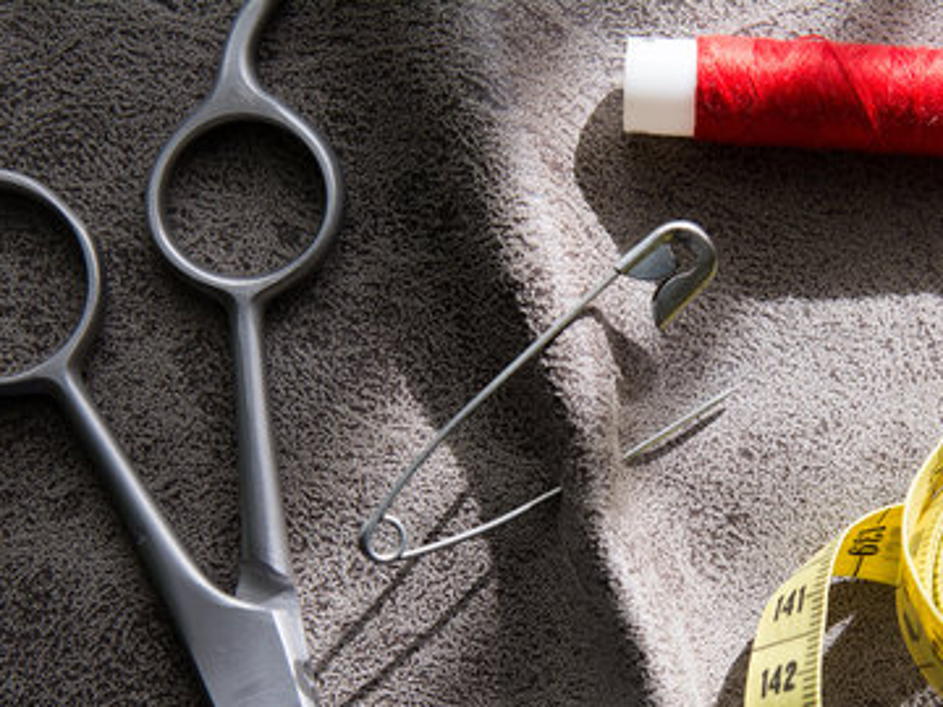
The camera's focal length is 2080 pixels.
> Set the gripper width for the white spool cap near (661, 87): how wide is it? In cm, please.
~1.1cm
> So how long's the small safety pin near (664, 310)? In cm, please.
~5.4cm
> What distance is there between the spool of thread near (881, 100) and the small safety pin near (664, 310)? In cm, please.
~3.9cm
